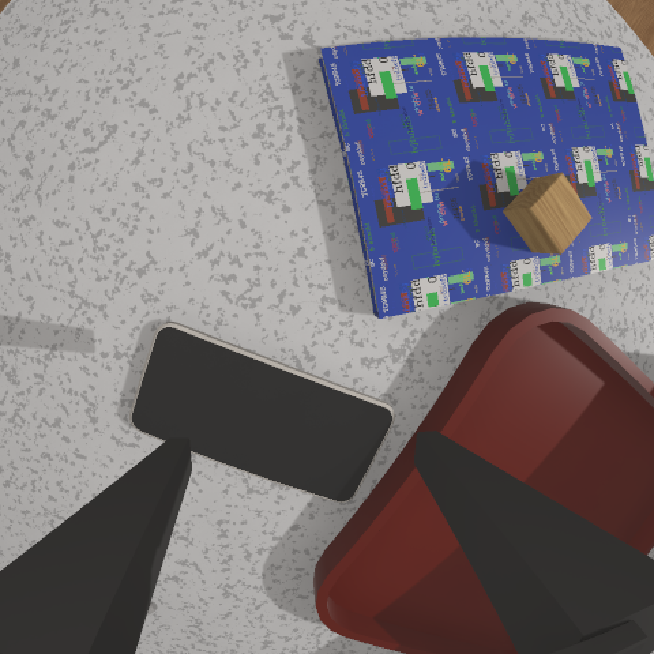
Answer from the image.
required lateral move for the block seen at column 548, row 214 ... right
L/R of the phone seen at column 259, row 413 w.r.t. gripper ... left
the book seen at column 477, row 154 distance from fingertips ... 0.188 m
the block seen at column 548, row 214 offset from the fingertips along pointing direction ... 0.062 m
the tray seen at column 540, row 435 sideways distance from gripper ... right 0.175 m
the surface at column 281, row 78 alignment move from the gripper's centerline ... left 0.006 m / up 0.169 m
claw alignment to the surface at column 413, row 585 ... right 0.097 m / down 0.175 m
